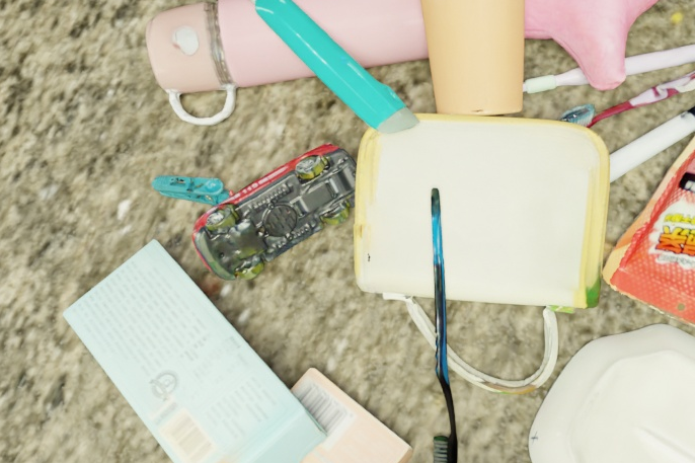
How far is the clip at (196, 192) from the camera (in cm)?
65.2
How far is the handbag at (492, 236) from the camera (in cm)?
62.0
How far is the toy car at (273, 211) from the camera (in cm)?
63.0
